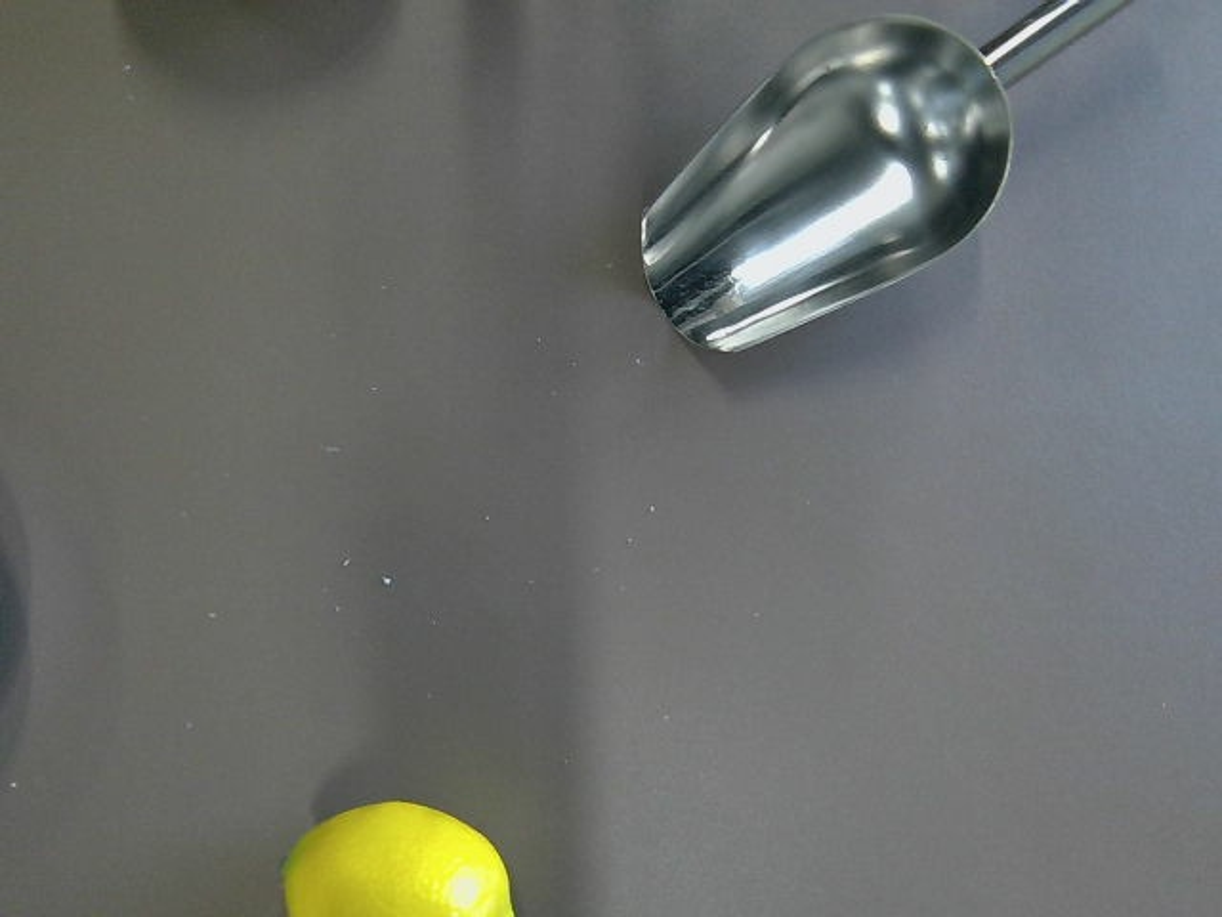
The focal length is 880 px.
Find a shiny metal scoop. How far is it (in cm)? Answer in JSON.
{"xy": [829, 180], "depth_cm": 35.0}
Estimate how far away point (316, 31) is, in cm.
39.6
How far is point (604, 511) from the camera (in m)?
0.38
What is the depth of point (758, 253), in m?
0.36
